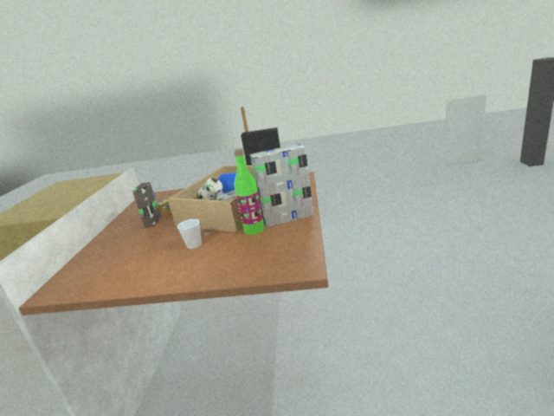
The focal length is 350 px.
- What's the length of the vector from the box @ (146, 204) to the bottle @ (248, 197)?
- 1.6ft.
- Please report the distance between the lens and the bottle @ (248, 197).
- 4.0ft.
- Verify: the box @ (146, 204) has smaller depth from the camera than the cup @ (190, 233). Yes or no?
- No.
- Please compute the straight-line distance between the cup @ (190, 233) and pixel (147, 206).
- 1.1ft.
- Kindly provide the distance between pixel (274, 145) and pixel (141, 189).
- 5.1ft.
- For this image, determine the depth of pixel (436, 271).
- 7.2ft.
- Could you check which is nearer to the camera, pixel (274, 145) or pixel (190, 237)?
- Pixel (190, 237).
